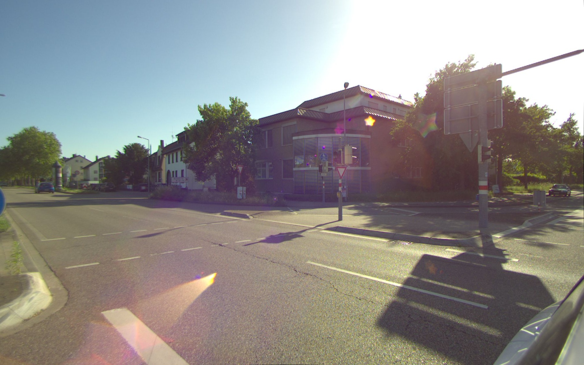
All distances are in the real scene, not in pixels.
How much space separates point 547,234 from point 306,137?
78.5ft

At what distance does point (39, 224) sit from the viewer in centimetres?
1035

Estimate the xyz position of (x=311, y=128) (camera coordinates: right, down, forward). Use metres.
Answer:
(2.64, -5.49, 34.24)

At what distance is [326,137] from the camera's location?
30.7 m

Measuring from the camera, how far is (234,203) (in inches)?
835

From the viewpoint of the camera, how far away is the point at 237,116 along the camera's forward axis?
3410 centimetres

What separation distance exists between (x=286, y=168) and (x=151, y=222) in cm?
2431

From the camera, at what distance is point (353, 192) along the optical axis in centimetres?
2518

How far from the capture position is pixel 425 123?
84.9 ft

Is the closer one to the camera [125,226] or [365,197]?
[125,226]

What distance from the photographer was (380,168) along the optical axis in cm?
3393

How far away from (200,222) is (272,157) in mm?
25860

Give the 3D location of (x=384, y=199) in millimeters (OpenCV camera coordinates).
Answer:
(7600, 1534, 23754)

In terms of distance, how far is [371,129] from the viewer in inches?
1251

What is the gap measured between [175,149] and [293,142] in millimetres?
23265

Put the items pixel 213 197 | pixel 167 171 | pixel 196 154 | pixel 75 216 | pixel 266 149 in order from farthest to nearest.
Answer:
pixel 167 171, pixel 266 149, pixel 196 154, pixel 213 197, pixel 75 216

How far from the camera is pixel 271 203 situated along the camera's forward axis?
20.8 m

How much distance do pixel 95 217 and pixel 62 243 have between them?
230 inches

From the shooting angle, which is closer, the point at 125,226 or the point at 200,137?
the point at 125,226

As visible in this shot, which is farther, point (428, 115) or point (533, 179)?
point (533, 179)

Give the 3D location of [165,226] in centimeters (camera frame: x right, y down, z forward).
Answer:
(-407, 152, 1004)

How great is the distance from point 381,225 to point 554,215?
1047cm

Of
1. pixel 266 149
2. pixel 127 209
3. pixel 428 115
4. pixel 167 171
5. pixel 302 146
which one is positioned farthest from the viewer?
pixel 167 171
